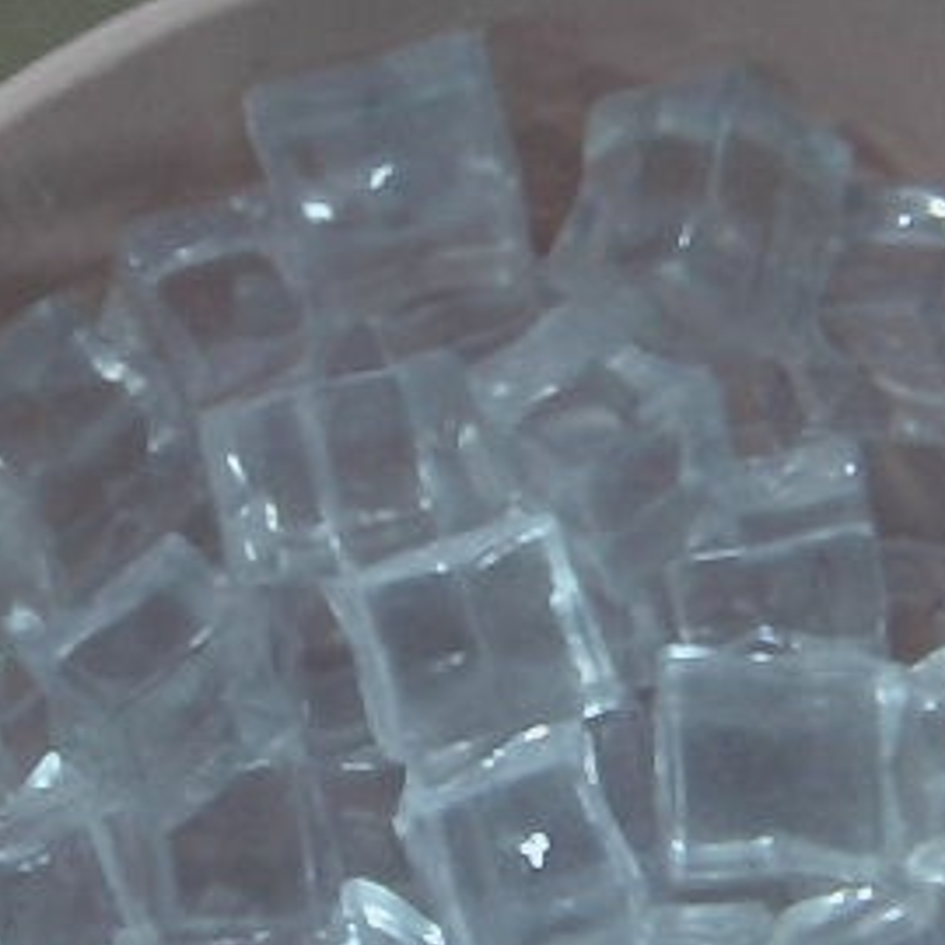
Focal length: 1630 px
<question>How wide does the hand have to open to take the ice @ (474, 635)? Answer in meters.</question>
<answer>about 0.025 meters</answer>
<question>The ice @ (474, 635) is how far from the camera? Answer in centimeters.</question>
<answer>about 17.2 centimeters</answer>
